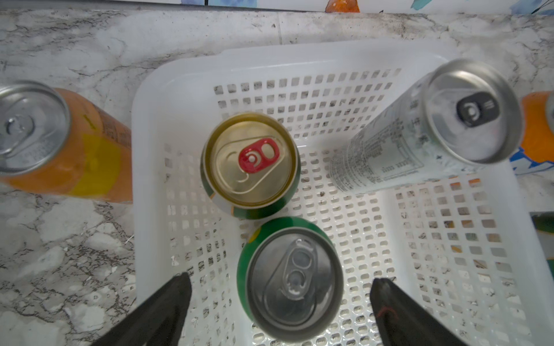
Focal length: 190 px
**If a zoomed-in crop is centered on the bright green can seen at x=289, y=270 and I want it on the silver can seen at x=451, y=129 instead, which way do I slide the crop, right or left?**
right

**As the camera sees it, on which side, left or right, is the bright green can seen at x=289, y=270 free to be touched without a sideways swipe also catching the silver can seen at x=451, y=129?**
left

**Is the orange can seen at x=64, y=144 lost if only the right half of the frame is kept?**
yes

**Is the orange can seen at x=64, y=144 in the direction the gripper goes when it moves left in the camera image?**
yes

